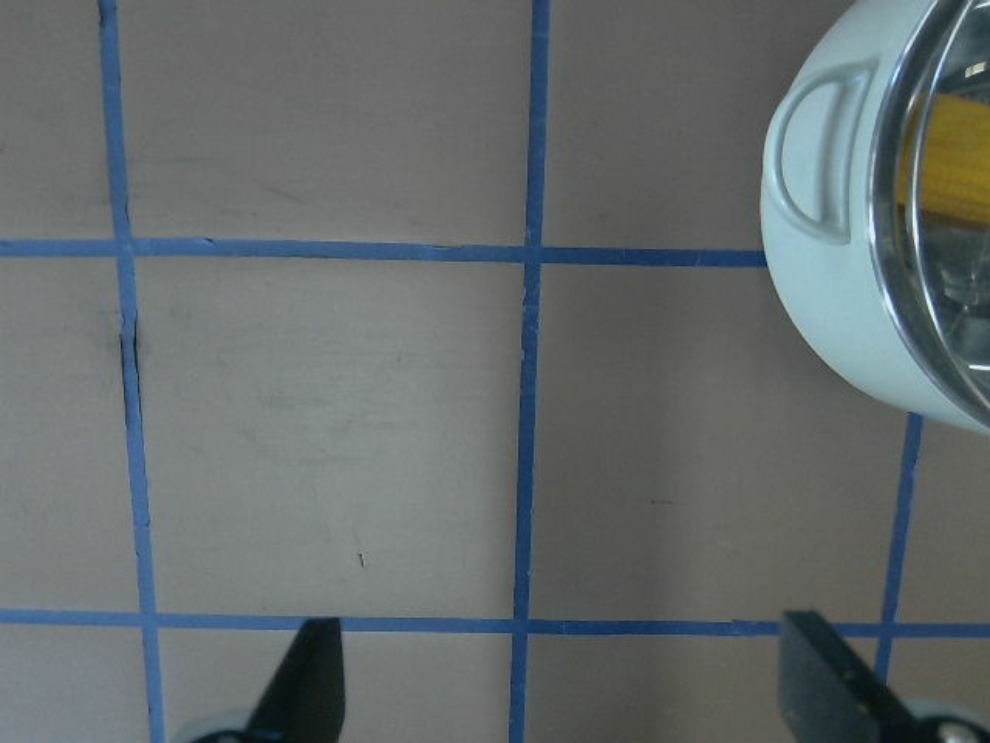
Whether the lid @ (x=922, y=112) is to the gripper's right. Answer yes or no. yes
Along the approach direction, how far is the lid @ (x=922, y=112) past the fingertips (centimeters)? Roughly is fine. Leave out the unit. 14
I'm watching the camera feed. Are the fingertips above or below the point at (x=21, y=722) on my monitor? above
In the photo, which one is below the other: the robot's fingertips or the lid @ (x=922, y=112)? the robot's fingertips
